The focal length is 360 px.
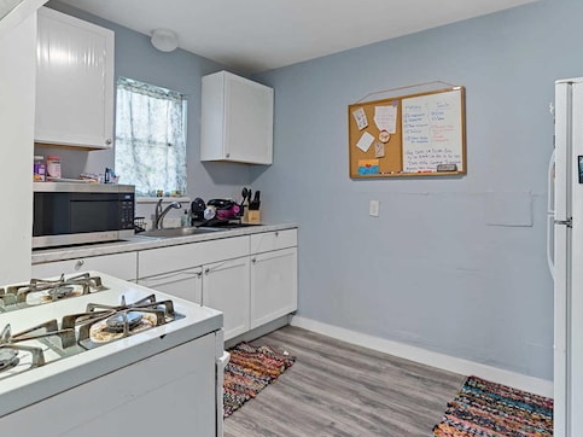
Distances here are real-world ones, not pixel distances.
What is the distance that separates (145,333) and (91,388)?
0.14 m

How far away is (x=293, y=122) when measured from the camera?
323 centimetres

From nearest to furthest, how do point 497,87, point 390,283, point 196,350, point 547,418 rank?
point 196,350 < point 547,418 < point 497,87 < point 390,283

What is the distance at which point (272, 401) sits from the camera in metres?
2.13

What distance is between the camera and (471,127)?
2.32 m

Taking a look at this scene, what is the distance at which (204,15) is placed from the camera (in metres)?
2.40

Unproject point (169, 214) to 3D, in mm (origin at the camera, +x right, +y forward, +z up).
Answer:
(-973, 2977, 37)

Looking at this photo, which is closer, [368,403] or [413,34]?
[368,403]

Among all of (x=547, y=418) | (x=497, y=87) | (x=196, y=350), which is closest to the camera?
(x=196, y=350)

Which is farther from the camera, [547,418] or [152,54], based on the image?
[152,54]

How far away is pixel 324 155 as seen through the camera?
304 cm

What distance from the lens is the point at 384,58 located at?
2.69 meters

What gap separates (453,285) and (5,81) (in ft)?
8.55

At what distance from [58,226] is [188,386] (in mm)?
1482

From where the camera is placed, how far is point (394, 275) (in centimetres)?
270

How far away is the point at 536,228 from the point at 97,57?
9.30ft

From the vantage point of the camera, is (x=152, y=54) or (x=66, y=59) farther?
(x=152, y=54)

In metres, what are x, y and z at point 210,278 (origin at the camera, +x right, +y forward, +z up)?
(-0.55, 2.54, -0.41)

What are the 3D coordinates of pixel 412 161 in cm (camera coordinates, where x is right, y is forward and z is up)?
(88, 256, 42)

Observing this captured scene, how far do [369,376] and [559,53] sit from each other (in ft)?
7.52

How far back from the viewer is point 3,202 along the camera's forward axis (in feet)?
4.72

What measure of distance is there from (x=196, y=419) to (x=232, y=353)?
1.97 metres

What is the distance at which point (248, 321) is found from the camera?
9.23 feet
